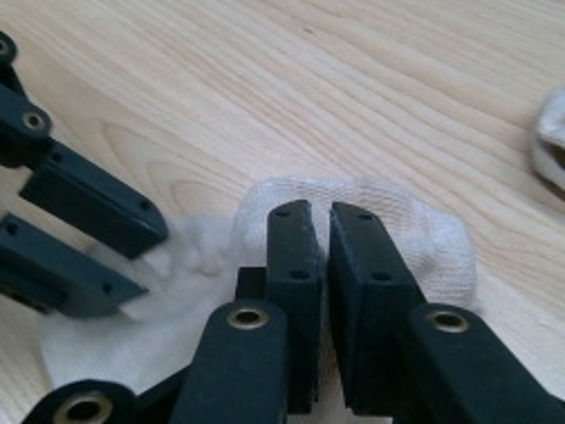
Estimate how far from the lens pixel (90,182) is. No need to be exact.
0.14 meters.

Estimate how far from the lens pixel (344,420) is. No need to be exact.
0.10 meters.

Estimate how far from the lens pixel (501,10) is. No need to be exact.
0.25 meters.

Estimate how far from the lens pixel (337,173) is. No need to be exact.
0.18 meters.

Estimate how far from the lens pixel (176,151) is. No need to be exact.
0.19 meters.

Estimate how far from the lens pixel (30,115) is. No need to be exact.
0.13 meters.

